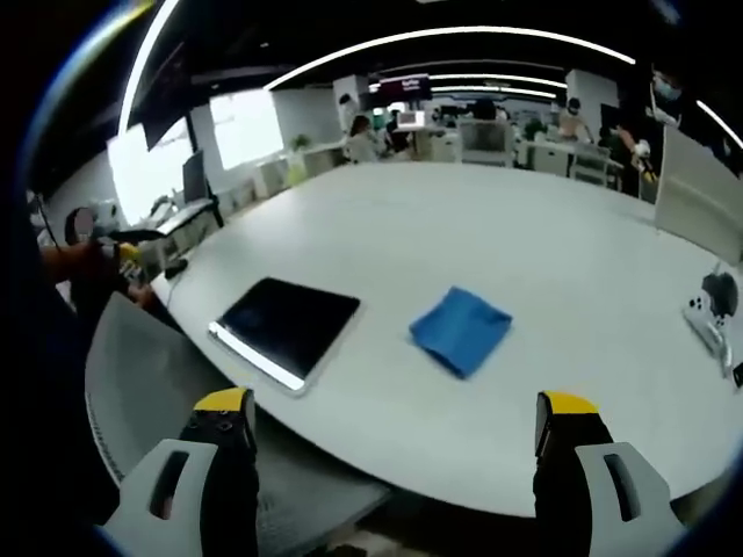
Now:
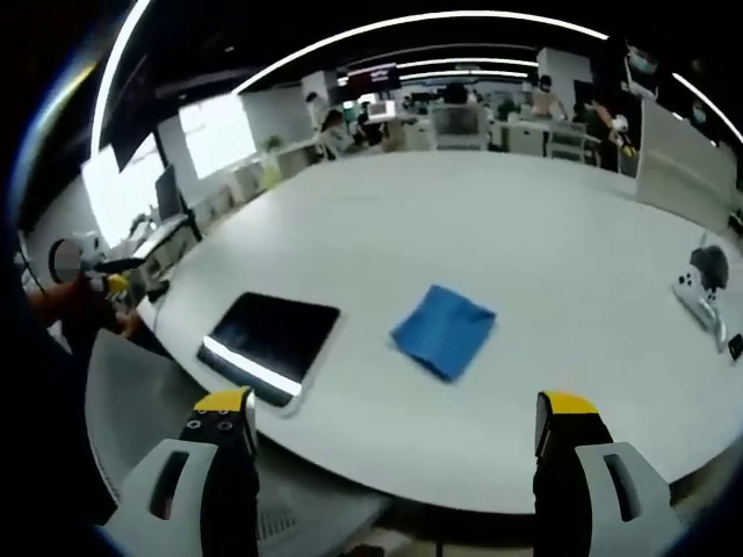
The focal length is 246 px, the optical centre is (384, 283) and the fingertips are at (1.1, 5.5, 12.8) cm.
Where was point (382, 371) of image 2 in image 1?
[397, 363]
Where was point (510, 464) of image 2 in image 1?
[511, 470]
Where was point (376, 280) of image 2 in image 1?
[398, 277]
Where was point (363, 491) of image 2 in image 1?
[364, 479]
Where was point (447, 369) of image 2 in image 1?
[462, 365]
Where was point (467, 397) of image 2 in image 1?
[478, 395]
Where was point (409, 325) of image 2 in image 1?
[427, 321]
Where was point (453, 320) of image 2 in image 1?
[471, 321]
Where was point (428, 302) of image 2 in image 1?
[447, 302]
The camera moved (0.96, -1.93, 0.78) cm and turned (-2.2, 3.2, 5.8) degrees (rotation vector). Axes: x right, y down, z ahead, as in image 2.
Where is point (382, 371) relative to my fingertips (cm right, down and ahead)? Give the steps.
Same point in image 1: (397, 363)
Lens distortion: too large to triangulate
Depth: about 25.1 cm
Right of the camera: about -0.2 cm
Down from the camera: about 9.5 cm
From the fingertips = (right, down, depth) - fingertips = (-0.2, 9.5, 25.1) - (1.1, 5.5, 12.8) = (-1.3, 4.0, 12.3) cm
Between the fingers? no
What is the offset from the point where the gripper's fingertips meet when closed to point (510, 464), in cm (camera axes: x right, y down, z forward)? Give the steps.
Same point in image 1: (511, 470)
Lens distortion: too large to triangulate
Depth: about 14.8 cm
Right of the camera: about 10.9 cm
Down from the camera: about 15.8 cm
From the fingertips = (right, down, depth) - fingertips = (10.9, 15.8, 14.8) - (1.1, 5.5, 12.8) = (9.8, 10.3, 2.0) cm
Between the fingers? no
